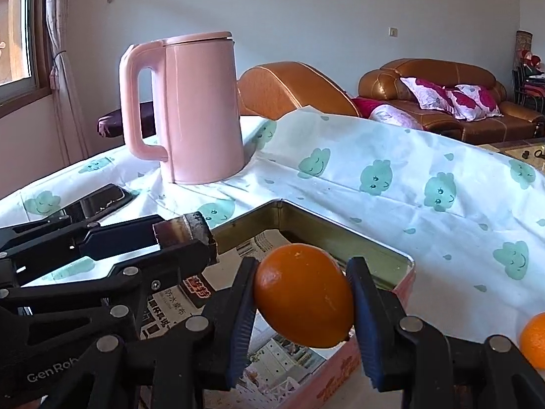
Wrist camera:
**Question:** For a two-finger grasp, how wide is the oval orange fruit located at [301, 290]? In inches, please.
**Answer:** about 1.2 in

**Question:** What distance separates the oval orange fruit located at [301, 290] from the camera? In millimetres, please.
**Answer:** about 96 mm

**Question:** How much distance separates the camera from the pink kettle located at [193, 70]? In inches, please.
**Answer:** about 14.6 in

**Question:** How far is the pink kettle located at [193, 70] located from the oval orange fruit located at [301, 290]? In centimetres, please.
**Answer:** about 36.3 cm

